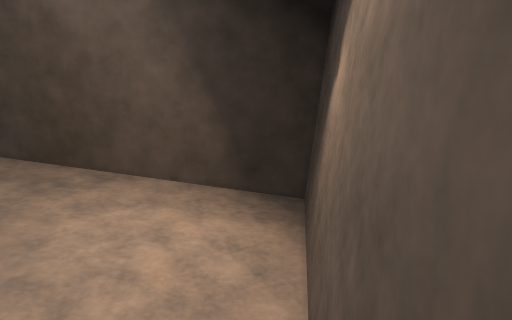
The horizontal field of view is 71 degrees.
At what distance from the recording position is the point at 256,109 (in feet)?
10.741

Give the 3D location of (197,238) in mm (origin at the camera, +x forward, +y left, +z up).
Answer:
(2502, 408, -547)

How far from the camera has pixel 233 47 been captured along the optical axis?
10.357 ft

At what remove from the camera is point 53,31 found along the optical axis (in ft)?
10.855

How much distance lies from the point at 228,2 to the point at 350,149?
7.621 feet

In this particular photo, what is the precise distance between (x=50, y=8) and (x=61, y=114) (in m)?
0.965

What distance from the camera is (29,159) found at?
3680 millimetres

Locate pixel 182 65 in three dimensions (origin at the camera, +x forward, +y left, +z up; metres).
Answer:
(3.250, 0.666, 0.856)

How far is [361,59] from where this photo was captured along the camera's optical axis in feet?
4.083

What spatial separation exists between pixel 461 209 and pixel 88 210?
2.800 meters

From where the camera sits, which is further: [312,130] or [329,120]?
[312,130]

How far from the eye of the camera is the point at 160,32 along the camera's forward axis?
3.198 metres

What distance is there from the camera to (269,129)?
330.7 cm

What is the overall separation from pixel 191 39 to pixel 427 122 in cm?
293.0

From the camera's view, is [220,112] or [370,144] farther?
[220,112]

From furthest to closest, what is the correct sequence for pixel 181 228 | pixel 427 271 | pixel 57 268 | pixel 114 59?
pixel 114 59 → pixel 181 228 → pixel 57 268 → pixel 427 271

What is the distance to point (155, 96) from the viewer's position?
335.4 cm

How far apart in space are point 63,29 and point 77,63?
12.45 inches

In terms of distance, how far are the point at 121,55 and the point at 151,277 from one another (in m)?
2.157

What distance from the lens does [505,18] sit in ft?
1.248

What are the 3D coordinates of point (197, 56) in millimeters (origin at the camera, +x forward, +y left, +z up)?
(3214, 524, 927)

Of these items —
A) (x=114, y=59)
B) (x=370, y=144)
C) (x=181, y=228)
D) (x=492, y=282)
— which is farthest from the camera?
(x=114, y=59)
